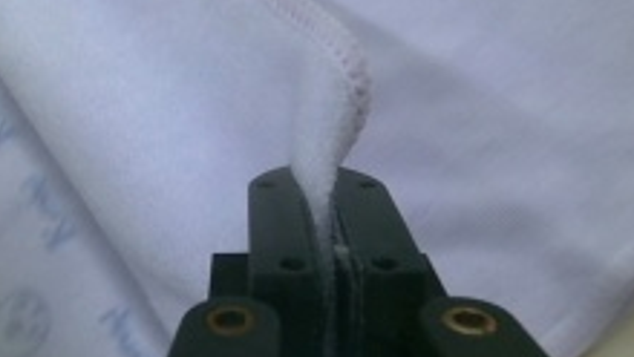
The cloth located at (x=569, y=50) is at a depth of 0.183 metres.
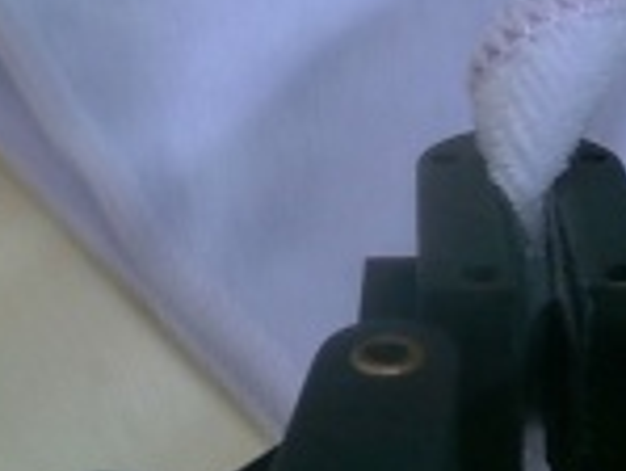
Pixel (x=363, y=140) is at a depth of 0.177 metres.
